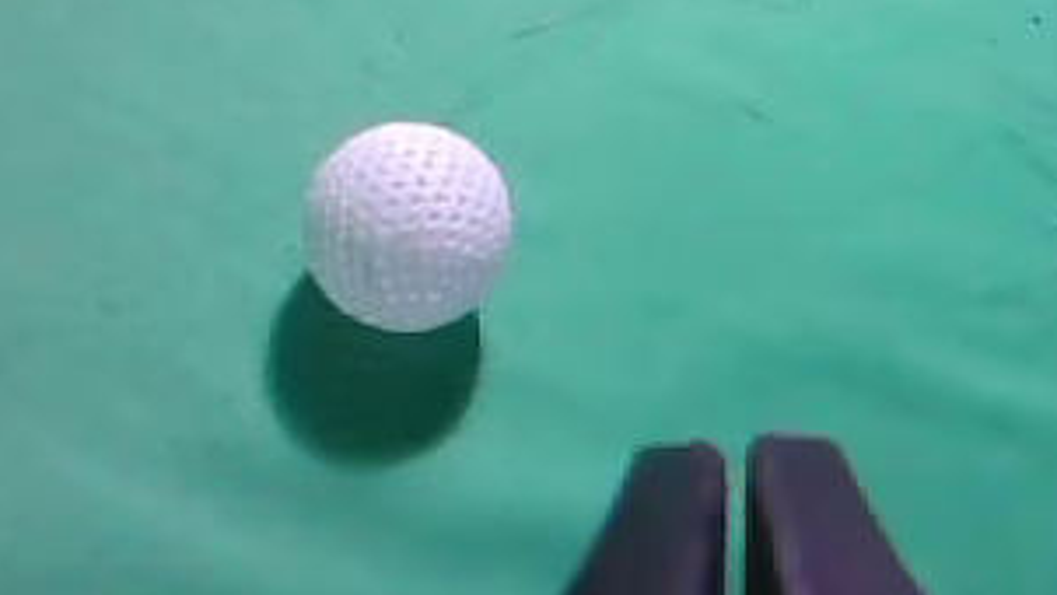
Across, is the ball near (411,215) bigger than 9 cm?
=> no
